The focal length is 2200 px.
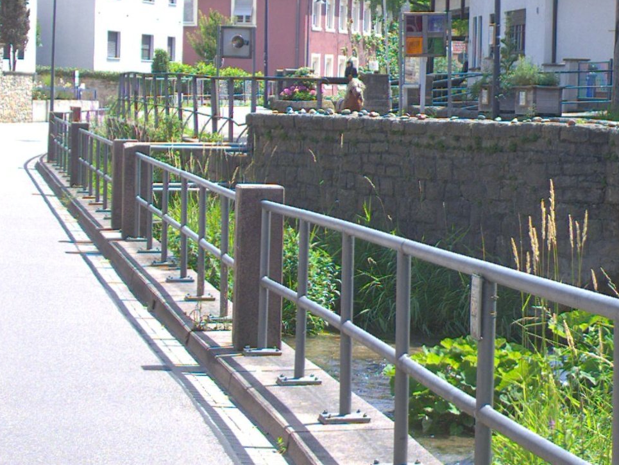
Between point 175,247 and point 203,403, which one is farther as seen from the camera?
point 175,247

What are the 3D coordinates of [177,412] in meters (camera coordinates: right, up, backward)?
(-0.73, -0.99, -12.25)

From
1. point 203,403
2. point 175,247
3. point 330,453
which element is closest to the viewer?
point 330,453

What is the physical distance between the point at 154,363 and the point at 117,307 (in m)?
3.99

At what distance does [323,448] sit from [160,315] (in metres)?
8.32

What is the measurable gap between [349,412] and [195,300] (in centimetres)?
703

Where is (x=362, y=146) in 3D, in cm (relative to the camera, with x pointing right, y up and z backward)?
(59, 95, -2432)

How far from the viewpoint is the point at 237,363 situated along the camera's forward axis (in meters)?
14.3

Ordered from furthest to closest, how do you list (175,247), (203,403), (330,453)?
(175,247) > (203,403) > (330,453)

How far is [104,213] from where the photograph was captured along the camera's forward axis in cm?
3055

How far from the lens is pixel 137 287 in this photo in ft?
69.3

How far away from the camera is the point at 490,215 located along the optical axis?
73.7ft

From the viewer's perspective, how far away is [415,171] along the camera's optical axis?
2347 centimetres

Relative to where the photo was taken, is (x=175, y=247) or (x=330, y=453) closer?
(x=330, y=453)

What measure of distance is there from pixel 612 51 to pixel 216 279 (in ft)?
114

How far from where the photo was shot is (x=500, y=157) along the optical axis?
22331 millimetres

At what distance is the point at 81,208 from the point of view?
3354 cm

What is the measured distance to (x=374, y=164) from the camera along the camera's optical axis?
24.1 m

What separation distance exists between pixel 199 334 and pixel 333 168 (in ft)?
27.0

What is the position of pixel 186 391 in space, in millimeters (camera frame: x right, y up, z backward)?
(-740, -952, -13313)

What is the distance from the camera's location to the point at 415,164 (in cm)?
2350

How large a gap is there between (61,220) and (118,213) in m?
0.79
